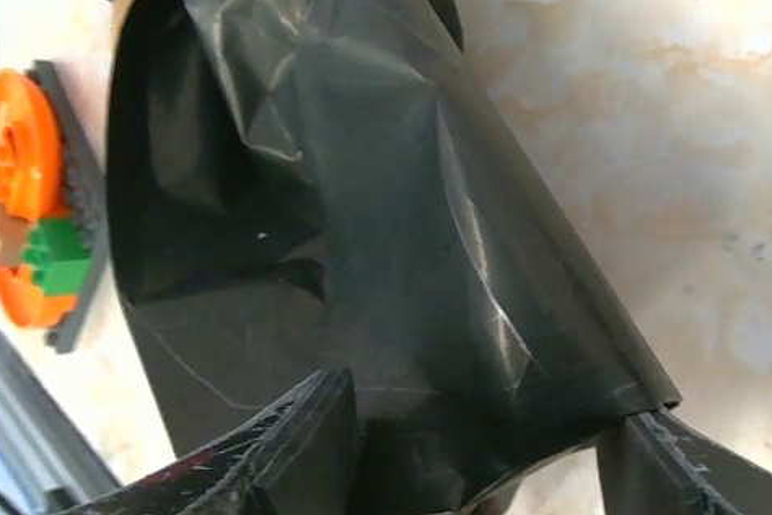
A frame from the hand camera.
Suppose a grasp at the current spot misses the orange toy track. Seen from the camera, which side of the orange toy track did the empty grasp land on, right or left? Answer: Right
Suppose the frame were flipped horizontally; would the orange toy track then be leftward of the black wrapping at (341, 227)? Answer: No
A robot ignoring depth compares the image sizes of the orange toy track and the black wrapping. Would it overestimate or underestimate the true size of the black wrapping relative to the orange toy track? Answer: Overestimate
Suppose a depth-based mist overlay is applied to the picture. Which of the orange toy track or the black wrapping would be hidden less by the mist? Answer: The black wrapping
